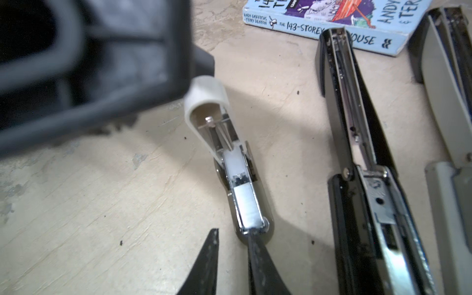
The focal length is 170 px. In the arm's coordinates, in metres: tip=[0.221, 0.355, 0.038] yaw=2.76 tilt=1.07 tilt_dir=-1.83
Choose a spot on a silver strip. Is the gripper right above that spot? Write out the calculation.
Silver strip: pixel (246, 204)
Where the gripper would land: (239, 244)
Gap right in the picture ≈ 0.009 m
Gap up in the picture ≈ 0.021 m
Picture right, in the arm's axes = (cos(yaw), sin(yaw)) = (cos(2.76), sin(2.76)) = (-0.928, 0.372)
Picture up, in the arm's axes = (-sin(yaw), cos(yaw)) = (-0.372, -0.928)
Move = gap right × picture right + gap up × picture up = 0.009 × (-0.928, 0.372) + 0.021 × (-0.372, -0.928) = (-0.016, -0.016) m
Target = tip + move = (0.221, 0.355) + (-0.016, -0.016) = (0.205, 0.339) m
Length of the move = √((-0.016)² + (-0.016)²) = 0.023 m
Lined up (within 0.02 m)? 0.023 ≥ 0.02, so no
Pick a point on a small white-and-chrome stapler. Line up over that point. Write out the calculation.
Small white-and-chrome stapler: pixel (240, 179)
Where the gripper would land: (239, 244)
Gap right in the picture ≈ 0.005 m
Gap up in the picture ≈ 0.035 m
Picture right, in the arm's axes = (cos(yaw), sin(yaw)) = (cos(2.76), sin(2.76)) = (-0.928, 0.372)
Picture up, in the arm's axes = (-sin(yaw), cos(yaw)) = (-0.372, -0.928)
Move = gap right × picture right + gap up × picture up = 0.005 × (-0.928, 0.372) + 0.035 × (-0.372, -0.928) = (-0.018, -0.031) m
Target = tip + move = (0.221, 0.355) + (-0.018, -0.031) = (0.203, 0.324) m
Length of the move = √((-0.018)² + (-0.031)²) = 0.036 m
Lined up to begin with (within 0.02 m)? 0.036 ≥ 0.02, so no
